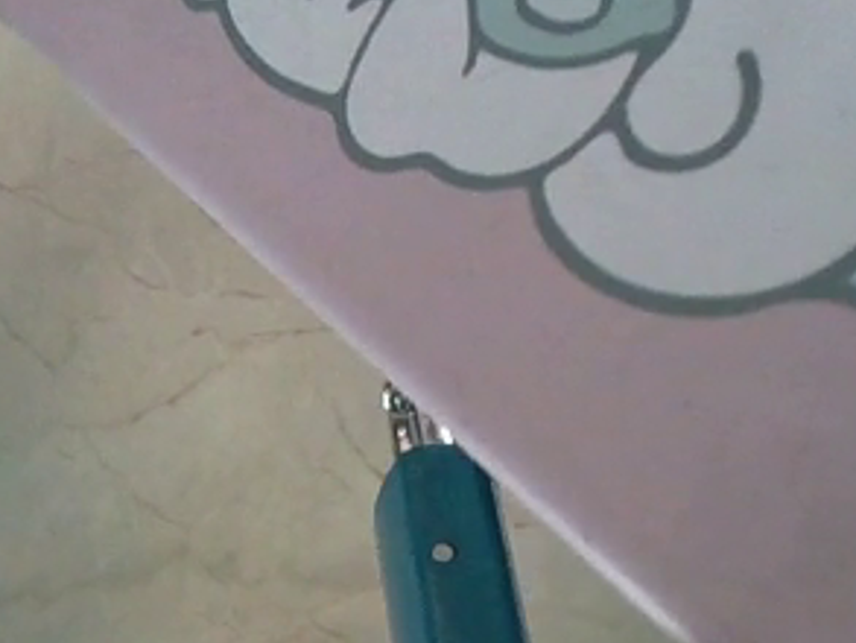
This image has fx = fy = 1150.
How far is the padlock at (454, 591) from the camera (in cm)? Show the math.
Actual size ~ 1.1 cm
Opposite edges: (386, 602), (516, 581)
Apparent size = sqrt((516 - 386)**2 + (602 - 581)**2) = 132 px
Distance from the camera = focal length * actual size / apparent size = 1150 * 1.1 / 132 = 9.6 cm
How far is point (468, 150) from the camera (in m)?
0.061
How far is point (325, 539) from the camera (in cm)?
16.2
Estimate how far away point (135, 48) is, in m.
0.079
